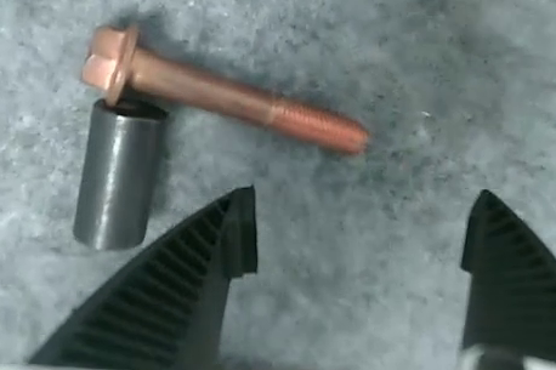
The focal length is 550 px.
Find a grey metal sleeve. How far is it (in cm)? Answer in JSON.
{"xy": [124, 153], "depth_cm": 12.8}
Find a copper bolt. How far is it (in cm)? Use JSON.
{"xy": [118, 63], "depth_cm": 12.4}
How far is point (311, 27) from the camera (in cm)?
14.7
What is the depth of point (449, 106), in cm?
16.1
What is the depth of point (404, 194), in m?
0.165
